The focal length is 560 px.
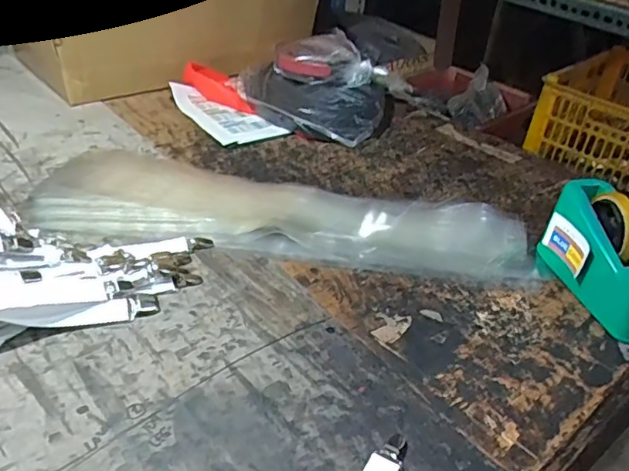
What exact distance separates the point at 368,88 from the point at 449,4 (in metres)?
0.20

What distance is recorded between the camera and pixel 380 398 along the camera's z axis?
0.53 m

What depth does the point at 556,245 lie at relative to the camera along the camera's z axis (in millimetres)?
678

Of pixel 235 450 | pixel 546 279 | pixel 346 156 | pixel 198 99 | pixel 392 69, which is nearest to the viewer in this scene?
pixel 235 450

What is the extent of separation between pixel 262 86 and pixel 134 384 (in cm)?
66.2

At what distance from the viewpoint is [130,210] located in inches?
30.36

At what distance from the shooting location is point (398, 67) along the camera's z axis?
1338 mm

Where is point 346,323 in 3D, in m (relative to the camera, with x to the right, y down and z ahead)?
(0.037, 0.100, 0.617)

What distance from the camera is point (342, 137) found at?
95.5 cm

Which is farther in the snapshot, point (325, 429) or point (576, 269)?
point (576, 269)

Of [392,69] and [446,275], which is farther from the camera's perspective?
[392,69]

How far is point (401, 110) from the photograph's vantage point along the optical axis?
1.11 metres

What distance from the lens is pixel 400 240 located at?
0.75 meters

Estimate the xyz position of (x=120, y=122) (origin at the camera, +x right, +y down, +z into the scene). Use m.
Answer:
(-0.326, -0.190, 1.006)

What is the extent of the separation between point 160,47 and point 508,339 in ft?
2.65

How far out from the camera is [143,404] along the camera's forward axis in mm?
520

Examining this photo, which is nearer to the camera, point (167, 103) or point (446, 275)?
point (446, 275)

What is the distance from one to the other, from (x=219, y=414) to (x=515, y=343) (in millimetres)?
321

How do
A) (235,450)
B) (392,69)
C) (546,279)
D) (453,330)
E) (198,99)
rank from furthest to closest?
(392,69) → (198,99) → (546,279) → (453,330) → (235,450)

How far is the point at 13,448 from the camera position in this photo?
48.0 centimetres

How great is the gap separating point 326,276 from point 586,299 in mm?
317

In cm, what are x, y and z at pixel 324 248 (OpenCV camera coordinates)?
(1.4, 1.8, 72.1)

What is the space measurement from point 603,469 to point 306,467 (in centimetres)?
117.2
